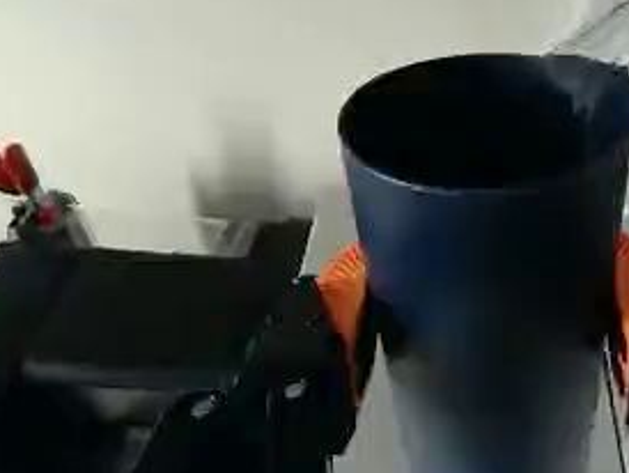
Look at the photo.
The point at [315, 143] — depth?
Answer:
Estimated at 67.6 centimetres.
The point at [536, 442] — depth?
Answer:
Estimated at 15.8 centimetres.
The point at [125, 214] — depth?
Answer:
Estimated at 86.0 centimetres.
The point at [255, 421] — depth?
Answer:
Estimated at 13.9 centimetres.
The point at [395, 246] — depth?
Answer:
Estimated at 11.2 centimetres.
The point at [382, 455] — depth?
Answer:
Estimated at 45.6 centimetres.
